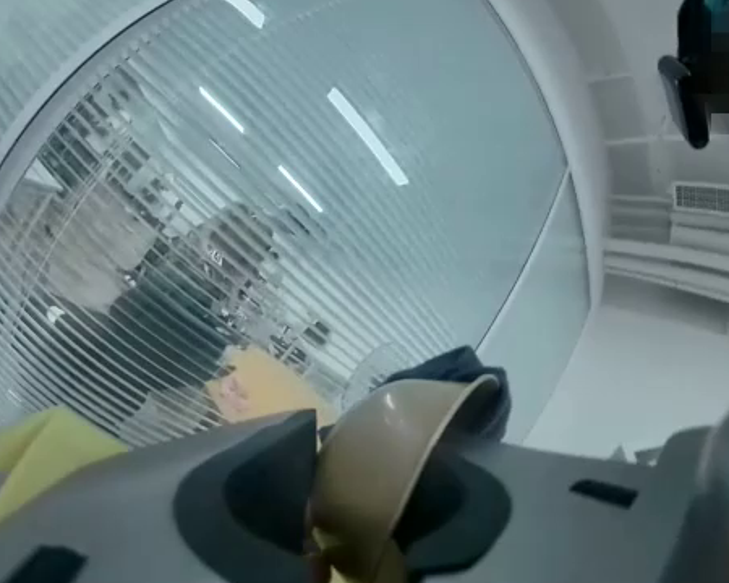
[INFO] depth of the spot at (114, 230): 252 mm
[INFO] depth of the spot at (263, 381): 415 mm
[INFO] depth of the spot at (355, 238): 452 mm
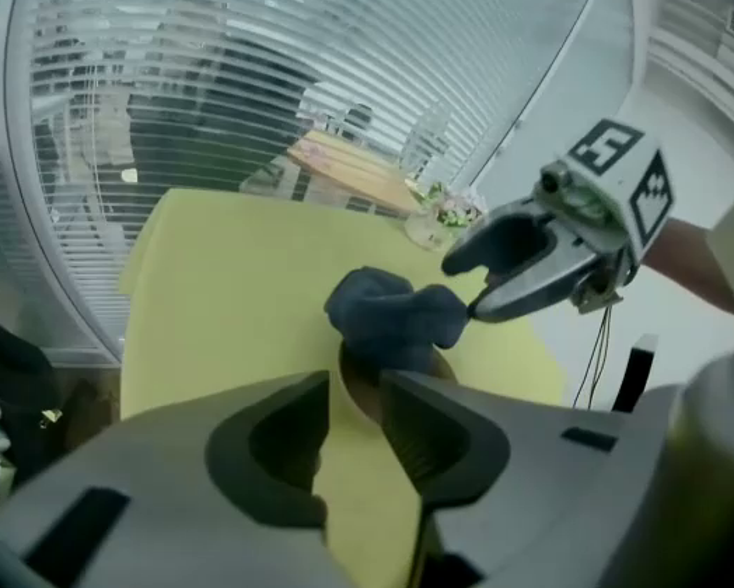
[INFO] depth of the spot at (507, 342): 397 mm
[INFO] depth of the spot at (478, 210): 404 mm
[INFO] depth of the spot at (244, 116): 235 mm
